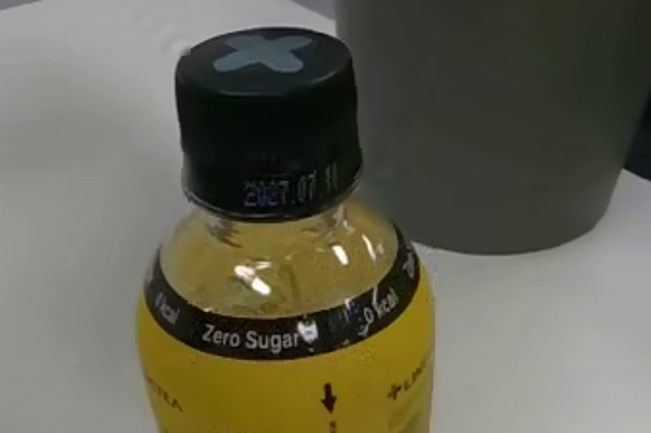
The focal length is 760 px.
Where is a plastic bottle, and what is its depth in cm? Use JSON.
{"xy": [287, 360], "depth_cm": 13.2}
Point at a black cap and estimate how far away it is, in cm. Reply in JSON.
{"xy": [253, 124], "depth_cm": 11.7}
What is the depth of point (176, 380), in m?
0.14
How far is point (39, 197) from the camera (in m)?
0.50
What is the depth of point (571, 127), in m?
0.36
